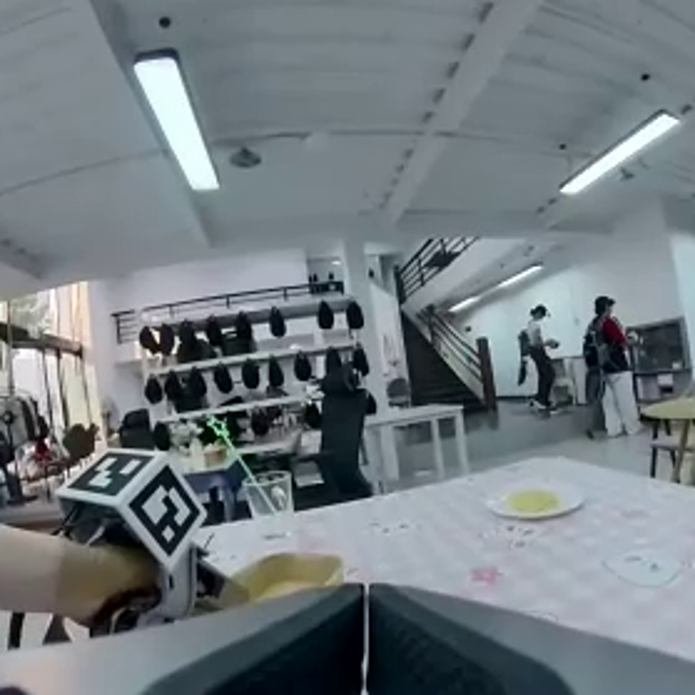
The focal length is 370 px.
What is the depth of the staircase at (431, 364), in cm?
532.0
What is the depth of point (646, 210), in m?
3.743
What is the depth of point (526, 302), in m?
5.132
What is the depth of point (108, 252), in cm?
351.3
